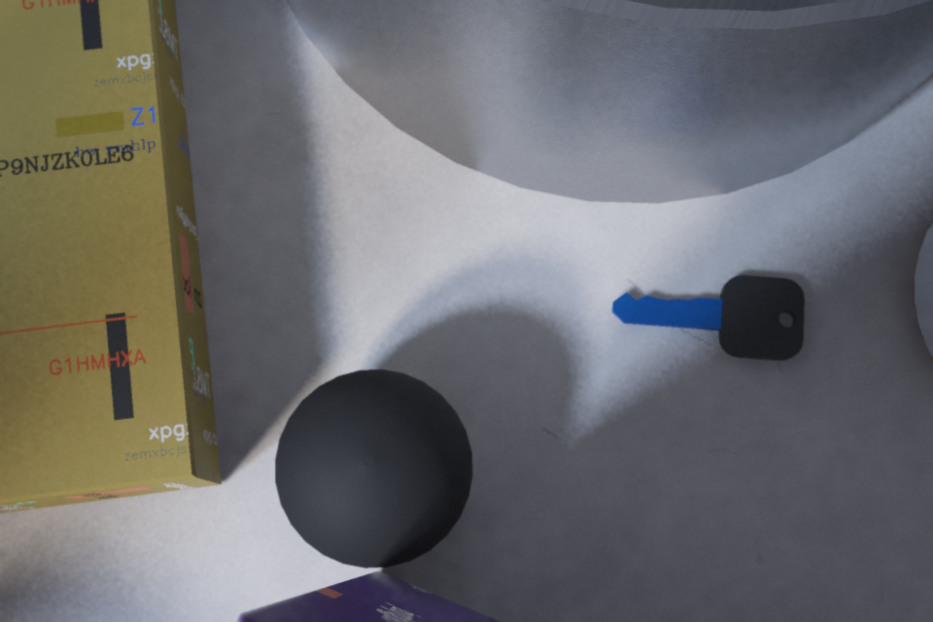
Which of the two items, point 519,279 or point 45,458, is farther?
point 519,279

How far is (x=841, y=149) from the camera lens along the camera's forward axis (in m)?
0.319

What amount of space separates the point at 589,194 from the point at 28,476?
14.1 cm

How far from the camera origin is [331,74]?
321 mm

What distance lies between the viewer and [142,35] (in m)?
0.288

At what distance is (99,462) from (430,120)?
0.340ft

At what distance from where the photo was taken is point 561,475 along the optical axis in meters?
0.304

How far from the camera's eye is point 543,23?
21.1 centimetres

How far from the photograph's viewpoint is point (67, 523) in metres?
0.300

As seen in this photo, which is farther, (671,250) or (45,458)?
(671,250)

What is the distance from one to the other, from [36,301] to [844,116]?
0.175 m

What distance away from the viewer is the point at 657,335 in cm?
31.0

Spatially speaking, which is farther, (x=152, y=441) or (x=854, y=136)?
(x=854, y=136)

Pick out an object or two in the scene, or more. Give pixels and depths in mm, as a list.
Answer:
- ball (373, 468): 261 mm

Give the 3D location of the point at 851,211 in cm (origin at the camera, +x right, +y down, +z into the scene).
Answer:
(9.4, -2.4, 31.6)

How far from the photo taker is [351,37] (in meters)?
0.276

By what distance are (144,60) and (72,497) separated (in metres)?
0.097

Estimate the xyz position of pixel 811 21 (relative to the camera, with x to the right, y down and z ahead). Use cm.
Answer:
(5.4, -4.5, 20.2)
